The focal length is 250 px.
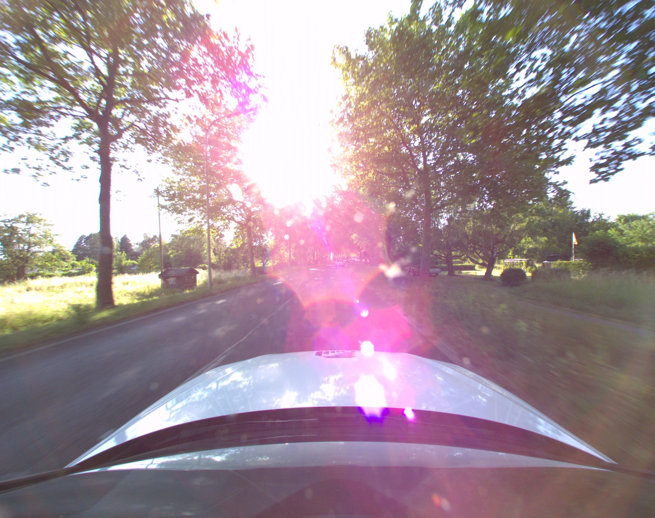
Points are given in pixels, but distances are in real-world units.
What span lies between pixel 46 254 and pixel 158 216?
112ft

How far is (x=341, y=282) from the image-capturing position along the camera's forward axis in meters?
17.2

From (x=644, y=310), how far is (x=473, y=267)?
37.5 m

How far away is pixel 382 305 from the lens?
8110 mm

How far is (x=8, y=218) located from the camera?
3746cm

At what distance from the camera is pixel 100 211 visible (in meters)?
8.02

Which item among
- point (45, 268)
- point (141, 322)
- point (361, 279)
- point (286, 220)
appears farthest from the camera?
point (45, 268)

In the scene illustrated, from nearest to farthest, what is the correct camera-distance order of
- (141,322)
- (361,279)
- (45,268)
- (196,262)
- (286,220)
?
(141,322)
(361,279)
(286,220)
(45,268)
(196,262)

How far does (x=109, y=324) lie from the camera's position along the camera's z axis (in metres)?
6.08

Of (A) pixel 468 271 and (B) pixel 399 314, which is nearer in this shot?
(B) pixel 399 314

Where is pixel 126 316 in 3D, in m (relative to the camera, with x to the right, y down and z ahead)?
(-5.64, 1.61, 6.74)

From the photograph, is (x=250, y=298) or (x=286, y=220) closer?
(x=250, y=298)

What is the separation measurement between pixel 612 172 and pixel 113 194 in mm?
15038

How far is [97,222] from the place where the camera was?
802 cm

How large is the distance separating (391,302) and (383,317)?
2176 mm

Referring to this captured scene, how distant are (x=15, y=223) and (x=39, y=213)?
195 inches

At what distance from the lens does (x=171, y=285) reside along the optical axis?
22629 mm

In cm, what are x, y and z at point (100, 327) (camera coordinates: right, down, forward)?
(-548, 164, 581)

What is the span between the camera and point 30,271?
38.1 meters

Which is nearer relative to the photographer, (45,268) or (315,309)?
(315,309)

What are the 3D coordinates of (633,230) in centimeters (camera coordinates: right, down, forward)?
(4202, -376, 3420)

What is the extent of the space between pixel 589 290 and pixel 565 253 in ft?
155

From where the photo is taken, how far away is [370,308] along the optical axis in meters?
7.61
